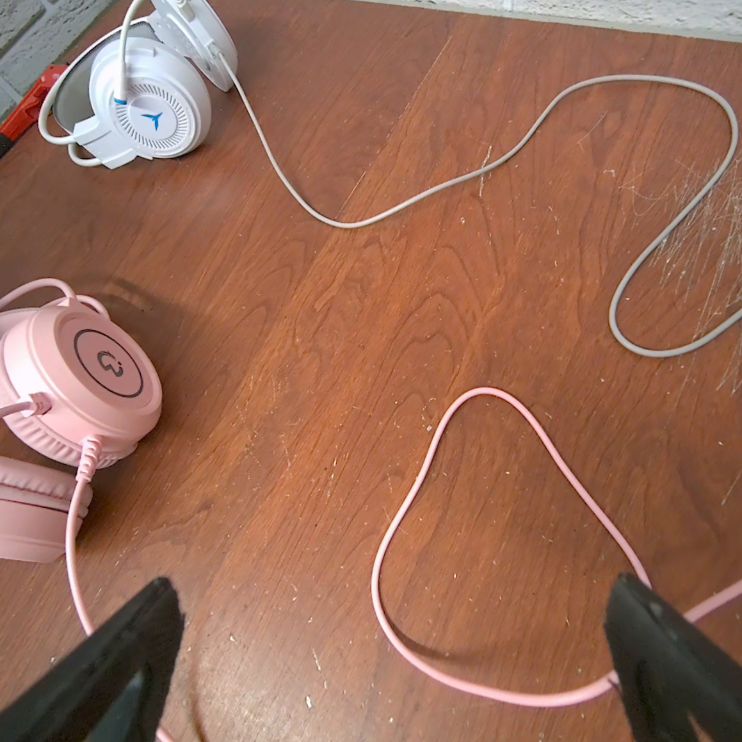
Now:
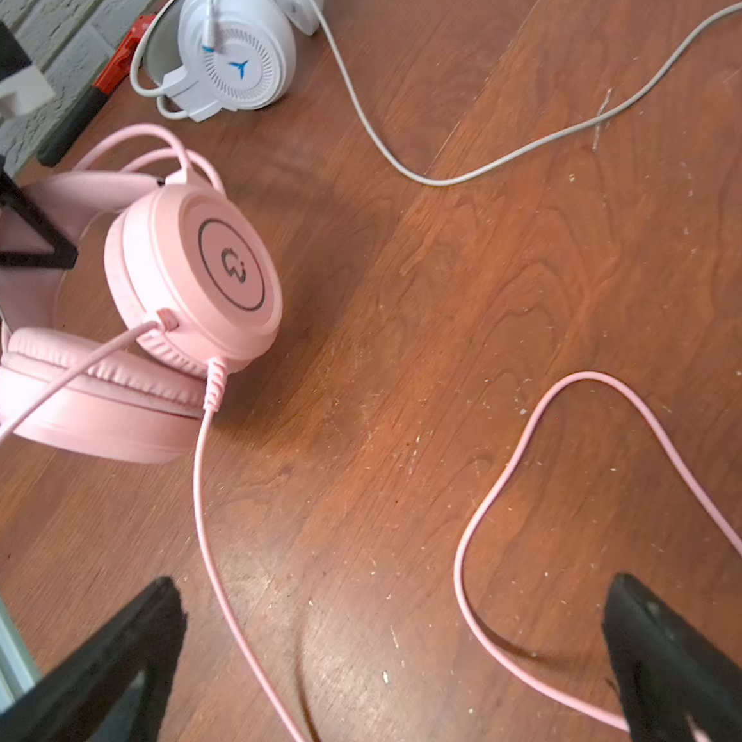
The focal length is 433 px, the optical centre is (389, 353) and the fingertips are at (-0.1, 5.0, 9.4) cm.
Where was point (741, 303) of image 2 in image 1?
[600, 321]
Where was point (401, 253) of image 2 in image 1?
[316, 290]
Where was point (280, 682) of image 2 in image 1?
[200, 728]
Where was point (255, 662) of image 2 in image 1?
[173, 710]
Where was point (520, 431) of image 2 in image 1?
[427, 446]
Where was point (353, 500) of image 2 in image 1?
[274, 529]
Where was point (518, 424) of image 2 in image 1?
[425, 439]
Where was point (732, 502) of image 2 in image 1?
[604, 490]
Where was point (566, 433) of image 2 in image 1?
[466, 444]
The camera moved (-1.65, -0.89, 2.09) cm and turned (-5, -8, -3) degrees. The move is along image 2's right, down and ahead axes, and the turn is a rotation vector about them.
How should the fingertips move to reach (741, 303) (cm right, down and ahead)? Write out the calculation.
Same point in image 1: (600, 321)
Lens distortion: small
With the camera's turn undone = (600, 321) rotated by (5, 8, 3) degrees = (686, 292)
Parallax in x = 686 - 741 = -55 px
Pixels from centre = 686 - 389 = 297 px
Depth = (focal length * move right - pixels from centre * move ahead) / parallax = (433 * (-1.65) - 297 * 2.09) / (-55) = (-714.45 - 620.73) / (-55) = -1335.18 / (-55) = 24.3 cm
Right of the camera: about 19.8 cm
Down from the camera: about -2.6 cm
Offset = (right, down, depth) - fingertips = (19.8, -2.6, 24.3) - (-0.1, 5.0, 9.4) = (19.9, -7.6, 14.9) cm
Between the fingers? no
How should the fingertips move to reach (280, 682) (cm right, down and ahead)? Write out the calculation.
Same point in image 1: (200, 728)
Lens distortion: small
With the camera's turn undone = (200, 728) rotated by (5, 8, 3) degrees = (262, 643)
Parallax in y = 643 - 682 = -39 px
Pixels from centre = 643 - 353 = 290 px
Depth = (focal length * move down - pixels from centre * move ahead) / parallax = (433 * (-0.89) - 290 * 2.09) / (-39) = (-385.37 - 606.1) / (-39) = -991.47 / (-39) = 25.4 cm
Right of the camera: about -6.4 cm
Down from the camera: about 18.2 cm
Offset = (right, down, depth) - fingertips = (-6.4, 18.2, 25.4) - (-0.1, 5.0, 9.4) = (-6.3, 13.2, 16.0) cm
Between the fingers? no
